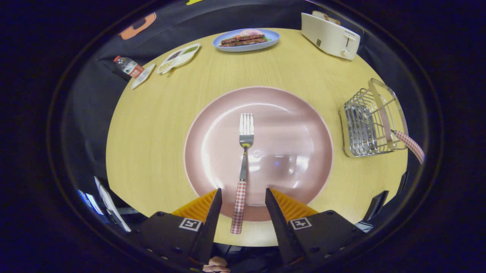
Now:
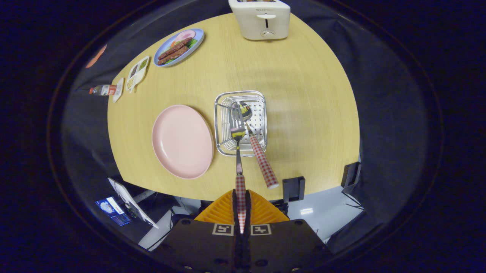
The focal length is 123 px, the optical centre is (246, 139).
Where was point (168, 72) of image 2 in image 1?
[234, 57]
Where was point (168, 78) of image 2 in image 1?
[234, 62]
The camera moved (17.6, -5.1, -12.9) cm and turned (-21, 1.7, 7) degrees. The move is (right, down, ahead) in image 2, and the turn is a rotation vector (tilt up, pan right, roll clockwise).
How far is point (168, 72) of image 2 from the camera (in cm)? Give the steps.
Same point in image 1: (234, 57)
Lens distortion: too large to triangulate
Depth by eye ≈ 26.2 cm
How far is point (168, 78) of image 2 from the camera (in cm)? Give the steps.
Same point in image 1: (234, 62)
Lens distortion: too large to triangulate
Depth by eye ≈ 26.6 cm
